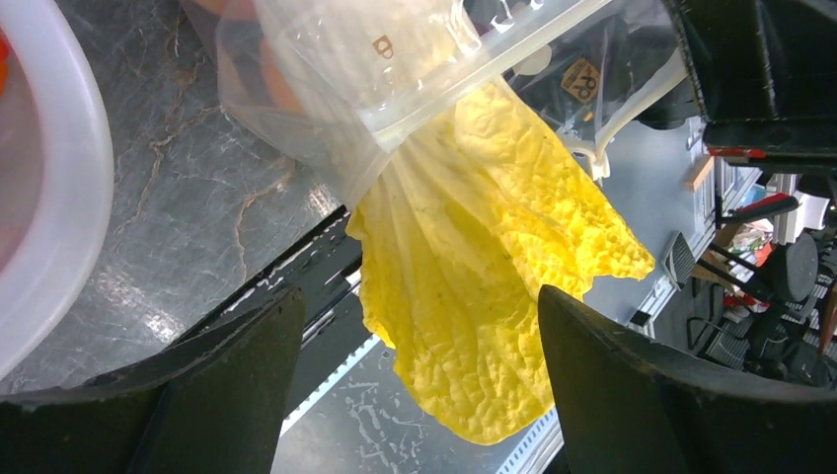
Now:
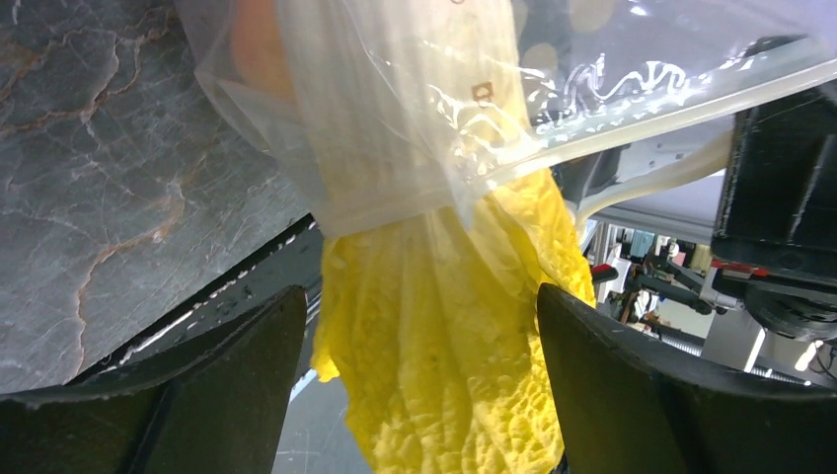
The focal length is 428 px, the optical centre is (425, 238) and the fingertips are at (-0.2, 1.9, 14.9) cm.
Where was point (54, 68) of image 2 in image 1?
[201, 80]
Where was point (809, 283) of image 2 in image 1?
[810, 158]
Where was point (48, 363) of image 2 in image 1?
[227, 274]
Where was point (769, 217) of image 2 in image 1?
[751, 95]
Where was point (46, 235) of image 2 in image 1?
[213, 189]
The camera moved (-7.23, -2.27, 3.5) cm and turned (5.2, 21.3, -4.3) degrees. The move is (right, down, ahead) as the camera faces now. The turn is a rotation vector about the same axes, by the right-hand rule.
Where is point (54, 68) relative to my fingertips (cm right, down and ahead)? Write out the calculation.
Same point in image 1: (201, 80)
Lens distortion: small
With the camera's turn undone = (201, 80) rotated by (-5.2, -21.3, 4.3) degrees = (-32, 51)
Parallax in x = -32 - 54 = -86 px
Pixels from centre = -32 - 425 = -457 px
Depth = (focal length * move right - pixels from centre * move ahead) / parallax = (428 * (-7.23) - (-457) * 3.5) / (-86) = (-3094.44 - (-1599.5)) / (-86) = -1494.94 / (-86) = 17.4 cm
Right of the camera ~ -15.3 cm
Down from the camera ~ -7.0 cm
From the fingertips = (right, down, depth) - fingertips = (-15.3, -7.0, 17.4) - (-0.2, 1.9, 14.9) = (-15.1, -8.9, 2.5) cm
Would the fingertips close on that exact spot? no
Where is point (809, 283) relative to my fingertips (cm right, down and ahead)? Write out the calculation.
Same point in image 1: (810, 158)
Lens distortion: small
With the camera's turn undone = (810, 158) rotated by (-5.2, -21.3, 4.3) degrees = (587, 228)
Parallax in x = 587 - 809 = -222 px
Pixels from centre = 587 - 425 = 162 px
Depth = (focal length * move right - pixels from centre * move ahead) / parallax = (428 * (-7.23) - 162 * 3.5) / (-222) = (-3094.44 - 567) / (-222) = -3661.44 / (-222) = 16.5 cm
Right of the camera ~ 15.0 cm
Down from the camera ~ 1.8 cm
From the fingertips = (right, down, depth) - fingertips = (15.0, 1.8, 16.5) - (-0.2, 1.9, 14.9) = (15.2, -0.1, 1.6) cm
Would the fingertips close on that exact spot? no
